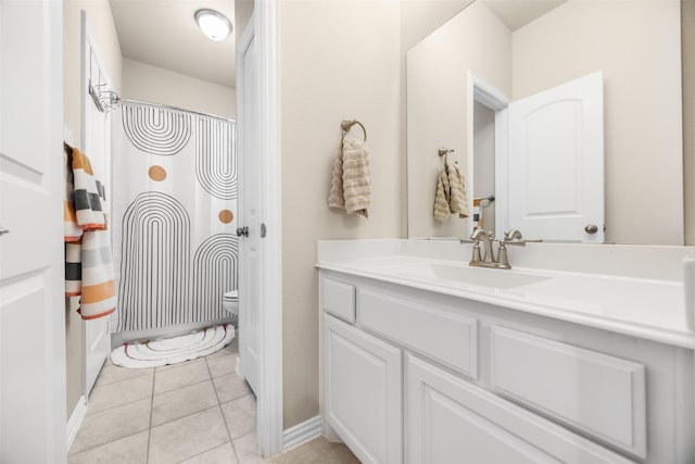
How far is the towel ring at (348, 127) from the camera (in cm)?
135.0
